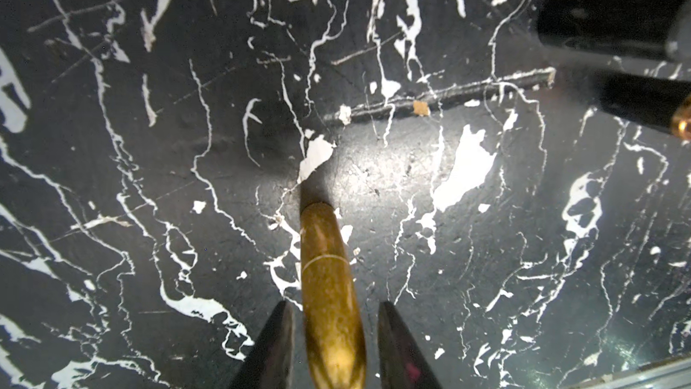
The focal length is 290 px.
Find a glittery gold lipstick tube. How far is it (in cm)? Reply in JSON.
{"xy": [335, 338], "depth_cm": 8.3}
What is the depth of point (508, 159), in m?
0.140
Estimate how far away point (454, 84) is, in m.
0.121
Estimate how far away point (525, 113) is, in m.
0.132
